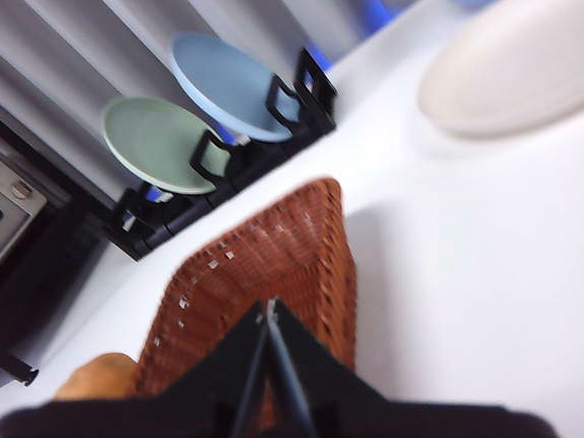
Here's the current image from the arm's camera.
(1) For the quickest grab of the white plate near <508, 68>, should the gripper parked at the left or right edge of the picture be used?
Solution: right
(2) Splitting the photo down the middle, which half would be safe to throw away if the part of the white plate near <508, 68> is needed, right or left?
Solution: left
